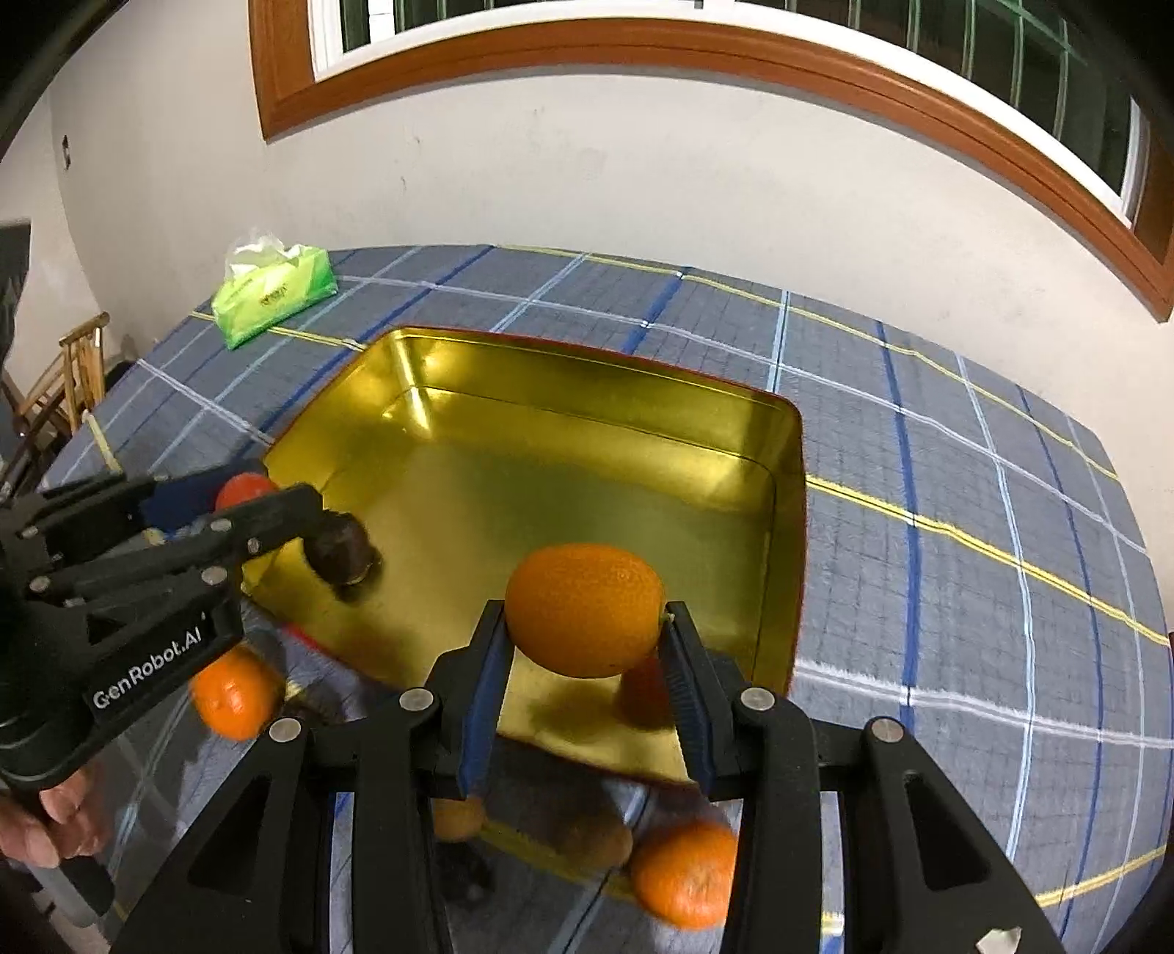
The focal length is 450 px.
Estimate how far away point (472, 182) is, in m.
0.505
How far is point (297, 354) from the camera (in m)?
0.321
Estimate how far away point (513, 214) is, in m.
0.531
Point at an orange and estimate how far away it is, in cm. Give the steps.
Pixel: (585, 610)
Endpoints: (504, 597), (660, 623)
Apparent size = sqrt((660 - 504)**2 + (623 - 597)**2) = 158 px
True size ~ 3.9 cm
Distance = focal length * true size / apparent size = 450 * 3.9 / 158 = 11.1 cm
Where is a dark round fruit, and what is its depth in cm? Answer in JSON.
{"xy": [342, 555], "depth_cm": 17.9}
